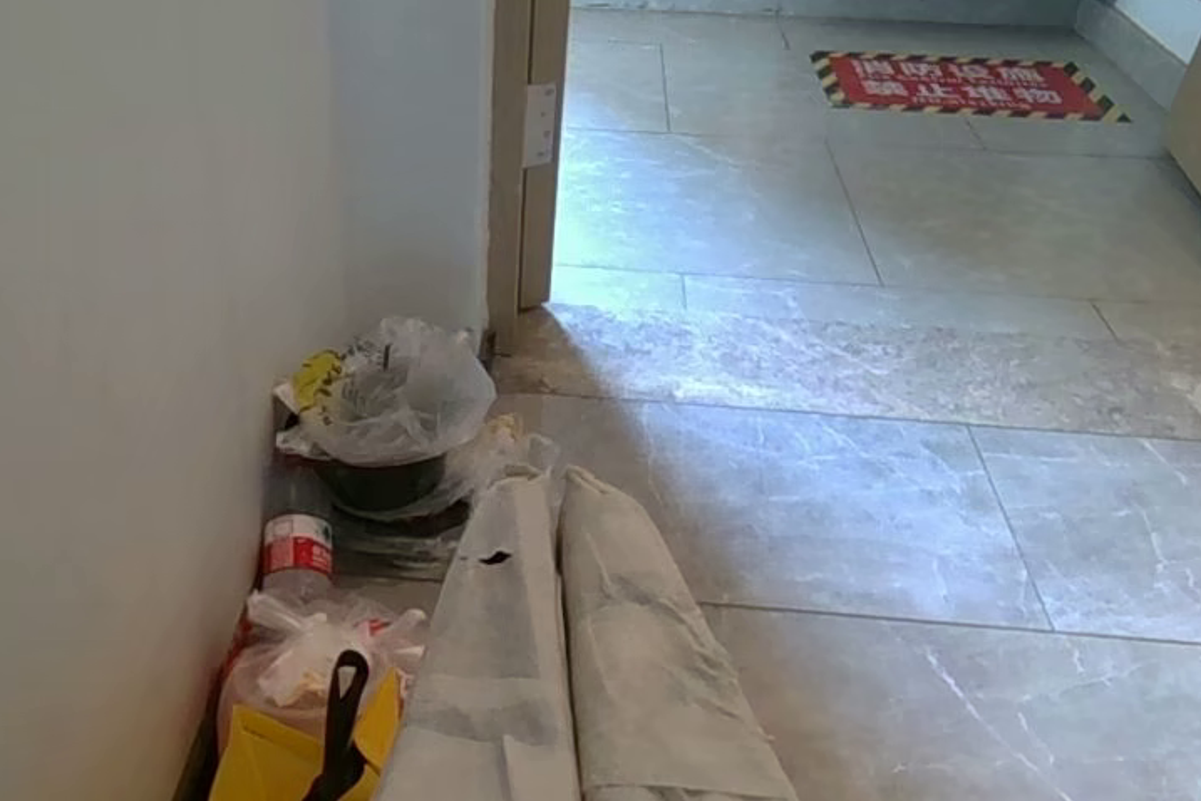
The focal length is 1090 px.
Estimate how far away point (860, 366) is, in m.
1.48
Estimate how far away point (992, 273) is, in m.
1.70
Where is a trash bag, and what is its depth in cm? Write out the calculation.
Location: (391, 397)
Endpoints: (293, 405), (490, 377)
Size in the image = sqrt((490 - 293)^2 + (405 - 377)^2) = 199 px
Real size: about 19.4 cm
Depth = focal length * real size / size in the image = 1090 * 19.4 / 199 = 106.3 cm
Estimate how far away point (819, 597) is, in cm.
112.8
